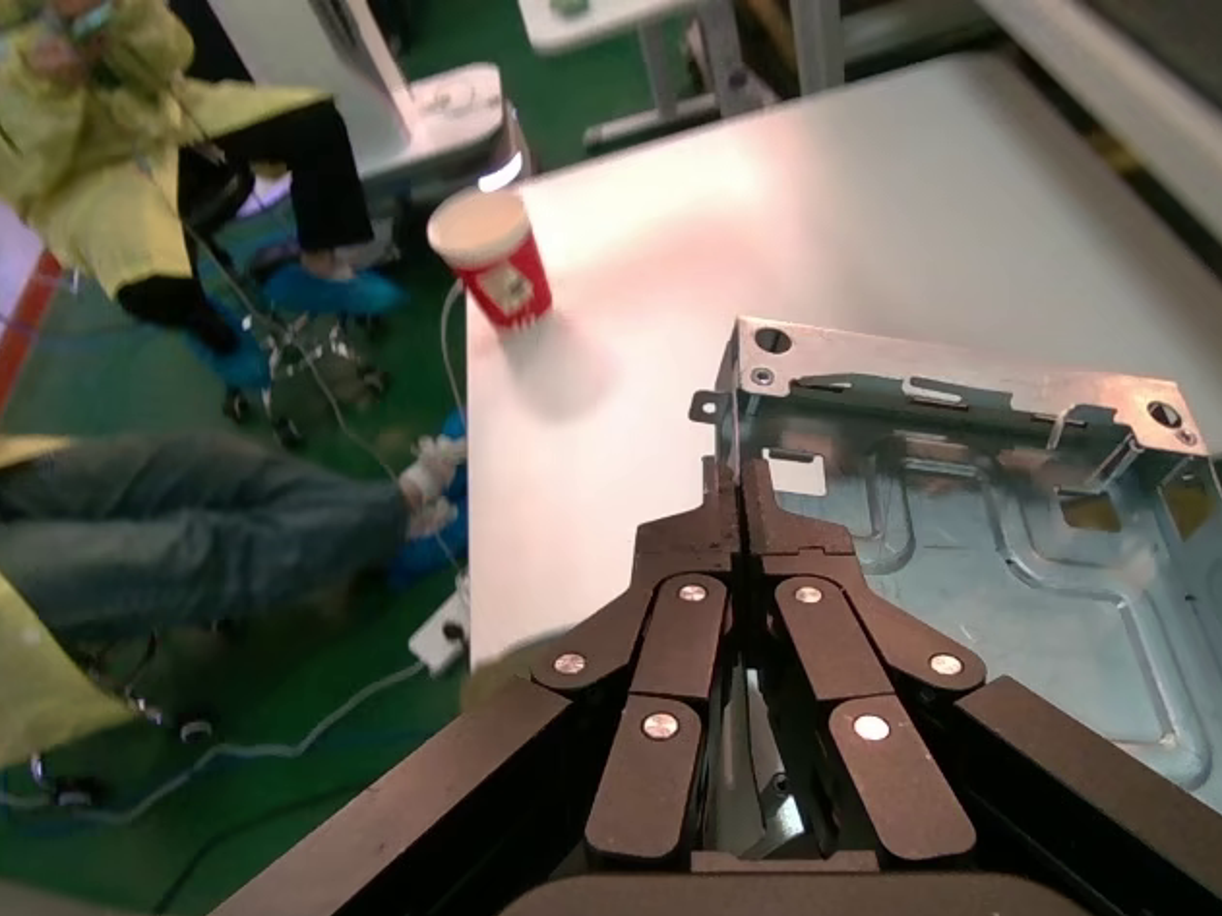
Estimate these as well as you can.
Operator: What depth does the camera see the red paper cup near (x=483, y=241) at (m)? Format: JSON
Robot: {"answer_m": 0.652}
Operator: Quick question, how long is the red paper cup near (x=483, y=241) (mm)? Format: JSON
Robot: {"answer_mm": 119}
